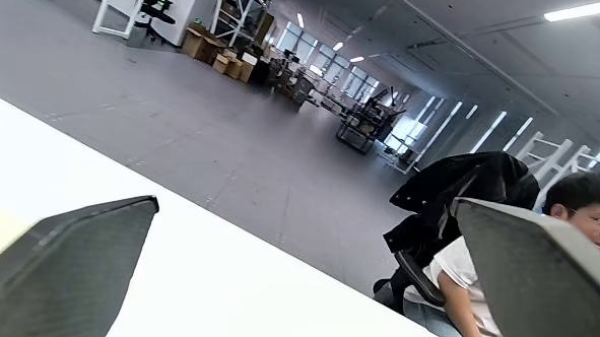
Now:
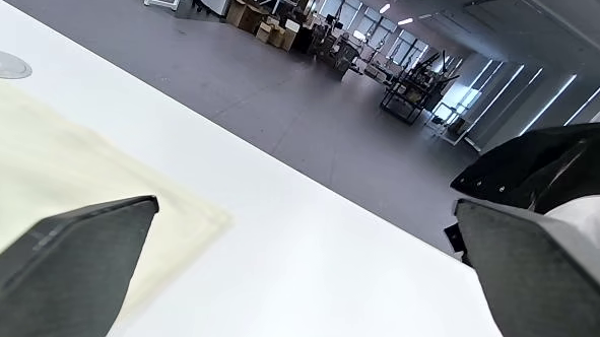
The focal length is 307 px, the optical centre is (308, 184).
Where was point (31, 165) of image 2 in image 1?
out of view
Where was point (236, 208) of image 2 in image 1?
[149, 271]
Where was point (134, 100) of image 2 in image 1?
[47, 155]
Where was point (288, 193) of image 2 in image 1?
[214, 247]
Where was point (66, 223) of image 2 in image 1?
on the gripper
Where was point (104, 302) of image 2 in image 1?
on the gripper
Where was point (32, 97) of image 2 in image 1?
out of view
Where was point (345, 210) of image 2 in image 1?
[275, 260]
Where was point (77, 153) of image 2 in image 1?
out of view
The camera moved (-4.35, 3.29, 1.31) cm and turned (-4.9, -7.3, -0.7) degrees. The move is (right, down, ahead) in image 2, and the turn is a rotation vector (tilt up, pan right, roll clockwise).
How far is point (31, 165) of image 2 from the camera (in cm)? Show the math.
Match in image 1: out of view, so can't triangulate
Depth ~ 23.4 cm
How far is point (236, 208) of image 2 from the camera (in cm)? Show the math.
Match in image 1: (149, 271)
Lens distortion: small
Without the rotation = (149, 271) rotated by (4.9, 7.3, 0.7) degrees = (197, 238)
Parallax in x = 197 - 236 = -39 px
Pixels from centre = 197 - 308 = -111 px
Depth = (focal length * move right - pixels from centre * move ahead) / parallax = (307 * (-4.35) - (-111) * 1.31) / (-39) = (-1335.45 - (-145.41)) / (-39) = -1190.04 / (-39) = 30.5 cm
